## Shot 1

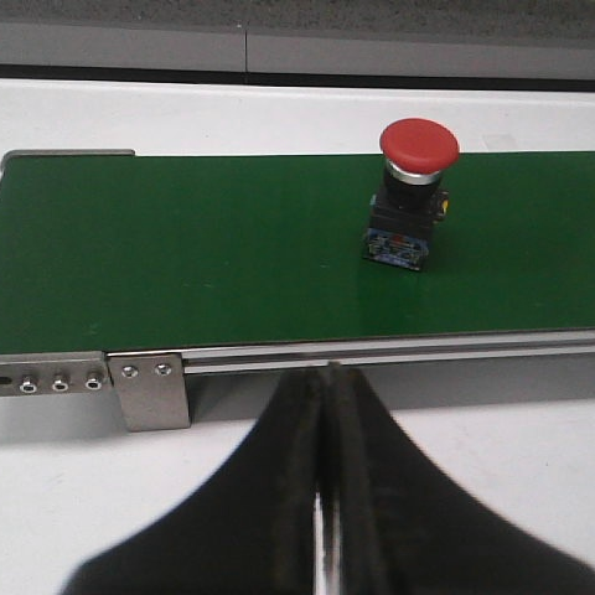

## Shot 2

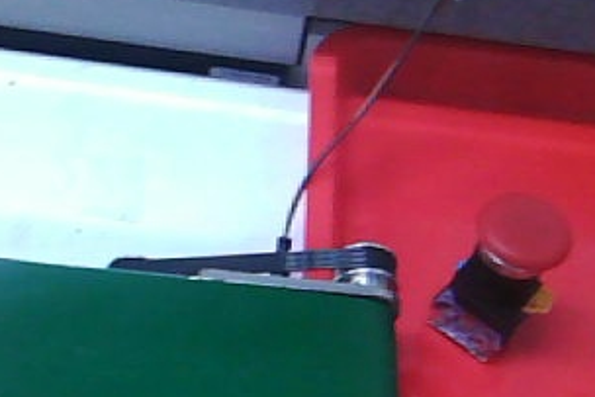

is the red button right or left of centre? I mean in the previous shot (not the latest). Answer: right
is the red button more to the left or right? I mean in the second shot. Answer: right
